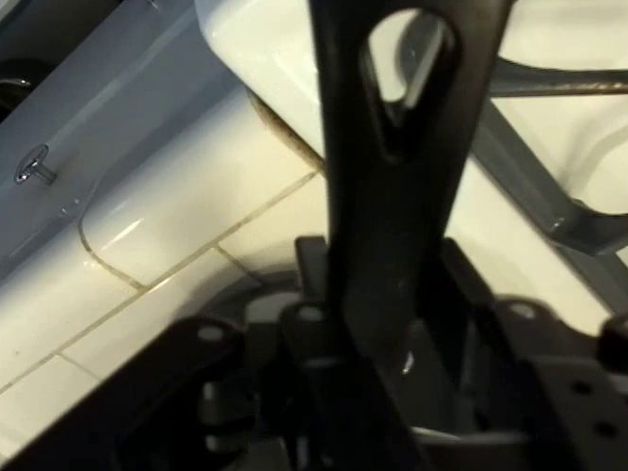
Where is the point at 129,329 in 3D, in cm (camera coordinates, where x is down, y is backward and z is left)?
(4.6, -33.3, 9.0)

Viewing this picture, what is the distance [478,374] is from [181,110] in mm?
206

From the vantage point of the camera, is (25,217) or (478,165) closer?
(478,165)

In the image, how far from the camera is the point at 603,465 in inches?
3.36

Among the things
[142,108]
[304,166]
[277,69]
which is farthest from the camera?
[142,108]

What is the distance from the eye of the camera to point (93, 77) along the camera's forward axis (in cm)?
55.8

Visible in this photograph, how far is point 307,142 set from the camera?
26.8 cm

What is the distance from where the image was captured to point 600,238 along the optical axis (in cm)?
28.7

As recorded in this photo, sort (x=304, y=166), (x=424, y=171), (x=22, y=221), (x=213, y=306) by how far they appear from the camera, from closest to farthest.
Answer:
(x=424, y=171), (x=304, y=166), (x=213, y=306), (x=22, y=221)

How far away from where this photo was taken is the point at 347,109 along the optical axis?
4.30 inches

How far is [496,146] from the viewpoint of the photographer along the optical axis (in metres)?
0.27

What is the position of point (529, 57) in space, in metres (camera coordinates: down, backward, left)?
(-0.071, -0.282, -0.086)

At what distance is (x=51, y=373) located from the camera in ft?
1.16

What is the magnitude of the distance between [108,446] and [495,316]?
74mm

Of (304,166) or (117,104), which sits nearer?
(304,166)

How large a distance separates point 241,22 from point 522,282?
0.582 ft

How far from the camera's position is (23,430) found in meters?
0.39

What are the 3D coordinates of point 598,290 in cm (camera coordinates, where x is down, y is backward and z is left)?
(2.5, -32.8, -12.8)

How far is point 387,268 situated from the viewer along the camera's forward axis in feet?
0.48

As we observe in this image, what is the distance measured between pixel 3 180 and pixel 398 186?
1.681 ft

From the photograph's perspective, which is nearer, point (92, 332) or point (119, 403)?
point (119, 403)

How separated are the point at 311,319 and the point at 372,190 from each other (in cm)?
2.6

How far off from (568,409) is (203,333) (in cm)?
5.7
